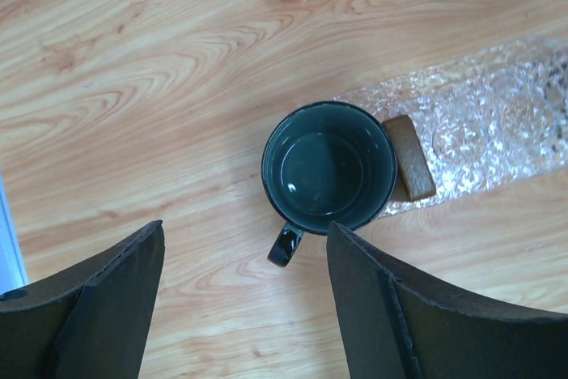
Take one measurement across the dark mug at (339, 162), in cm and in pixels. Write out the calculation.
Actual size: about 8.8 cm
Edge pixels: (269, 199), (388, 137)
Size in the image = sqrt((388 - 269)^2 + (199 - 137)^2) = 134 px
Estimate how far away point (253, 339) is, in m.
0.332
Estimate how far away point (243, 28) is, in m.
0.338
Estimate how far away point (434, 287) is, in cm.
8.3
